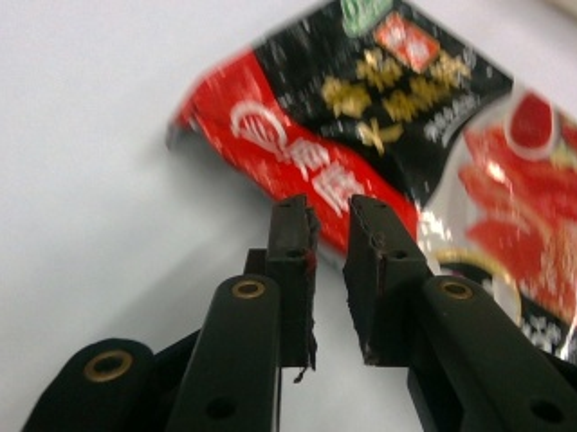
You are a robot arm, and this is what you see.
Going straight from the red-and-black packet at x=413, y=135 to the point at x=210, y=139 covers 8.8cm.
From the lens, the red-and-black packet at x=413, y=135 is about 17.0cm away.
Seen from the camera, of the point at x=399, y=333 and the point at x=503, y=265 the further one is the point at x=503, y=265.
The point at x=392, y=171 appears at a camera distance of 16.2cm.
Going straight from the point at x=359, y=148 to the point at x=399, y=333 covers 10.2cm.
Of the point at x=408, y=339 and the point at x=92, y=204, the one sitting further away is the point at x=92, y=204.
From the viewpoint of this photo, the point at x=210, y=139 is 16.4cm away.
